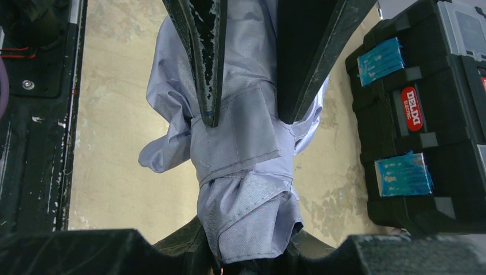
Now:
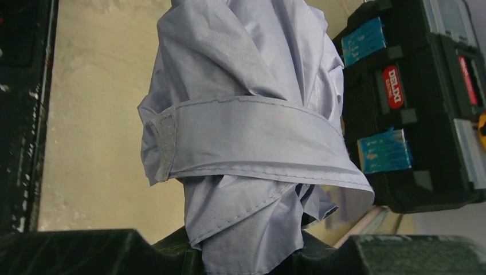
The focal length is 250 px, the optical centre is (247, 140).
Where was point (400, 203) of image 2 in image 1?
[421, 228]
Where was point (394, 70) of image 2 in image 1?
[412, 92]
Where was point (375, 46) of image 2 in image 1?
[393, 67]
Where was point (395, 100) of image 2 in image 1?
[414, 122]
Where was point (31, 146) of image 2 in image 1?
[59, 174]
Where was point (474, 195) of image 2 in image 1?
out of view
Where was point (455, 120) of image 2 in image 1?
[478, 146]
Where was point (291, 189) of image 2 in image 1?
moved
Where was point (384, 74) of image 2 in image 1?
[402, 95]
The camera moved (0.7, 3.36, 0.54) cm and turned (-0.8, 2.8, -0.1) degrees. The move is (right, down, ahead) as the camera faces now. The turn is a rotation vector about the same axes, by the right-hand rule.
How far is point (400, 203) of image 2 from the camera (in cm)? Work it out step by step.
Match in image 1: (421, 228)
Lens distortion: small
Corrected for the turn = (421, 228) rotated by (0.8, -2.8, 0.1) degrees = (403, 222)
Disparity in y = 222 − 203 = 19 px
Pixels from centre = 222 − 140 = 82 px
Depth = (focal length × move down − pixels from centre × move ahead) / disparity = (250 × 3.36 − 82 × 0.54) / 19 = (840 − 44.28) / 19 = 795.72 / 19 = 41.9 cm
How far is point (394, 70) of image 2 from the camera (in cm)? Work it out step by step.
Match in image 1: (412, 92)
Lens distortion: small
Corrected for the turn = (412, 92) rotated by (0.8, -2.8, 0.1) degrees = (395, 90)
Disparity in y = 90 − 70 = 20 px
Pixels from centre = 90 − 140 = -50 px
Depth = (focal length × move down − pixels from centre × move ahead) / disparity = (250 × 3.36 − (-50) × 0.54) / 20 = (840 − (-27)) / 20 = 867 / 20 = 43.4 cm
